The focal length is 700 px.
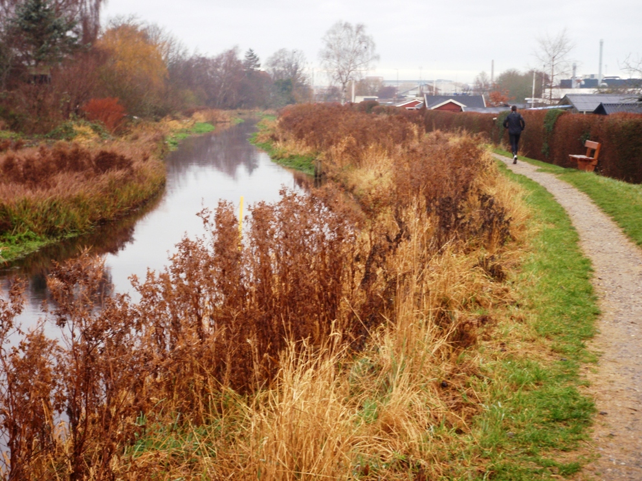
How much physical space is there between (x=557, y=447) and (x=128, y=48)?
5400 centimetres

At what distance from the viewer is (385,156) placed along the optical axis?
1864 cm

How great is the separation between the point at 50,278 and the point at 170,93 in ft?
174

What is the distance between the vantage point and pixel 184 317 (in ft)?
17.4

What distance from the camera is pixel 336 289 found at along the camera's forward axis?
5.78 m

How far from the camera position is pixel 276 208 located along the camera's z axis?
692 centimetres

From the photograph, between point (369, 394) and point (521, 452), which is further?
point (369, 394)

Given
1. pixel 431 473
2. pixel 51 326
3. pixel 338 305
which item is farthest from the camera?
pixel 51 326

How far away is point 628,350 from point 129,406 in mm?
3852

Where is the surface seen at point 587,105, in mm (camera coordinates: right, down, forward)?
(13169, -6688, 34312)

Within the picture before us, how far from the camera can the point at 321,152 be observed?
24844 mm

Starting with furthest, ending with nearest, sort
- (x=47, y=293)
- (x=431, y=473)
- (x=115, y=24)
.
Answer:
(x=115, y=24) > (x=47, y=293) > (x=431, y=473)

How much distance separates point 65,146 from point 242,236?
14010 mm

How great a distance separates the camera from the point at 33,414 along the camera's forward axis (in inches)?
160

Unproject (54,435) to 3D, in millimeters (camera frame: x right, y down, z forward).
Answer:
(-1628, 1190, 4242)

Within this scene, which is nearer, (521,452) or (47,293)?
(521,452)

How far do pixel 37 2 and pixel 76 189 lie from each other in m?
20.3

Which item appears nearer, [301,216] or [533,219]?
[301,216]

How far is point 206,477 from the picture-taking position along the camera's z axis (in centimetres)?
416

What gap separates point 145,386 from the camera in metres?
4.32

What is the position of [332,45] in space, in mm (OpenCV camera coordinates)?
(1233, -21250, 75750)

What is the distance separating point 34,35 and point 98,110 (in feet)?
15.5

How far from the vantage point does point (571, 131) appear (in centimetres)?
1994
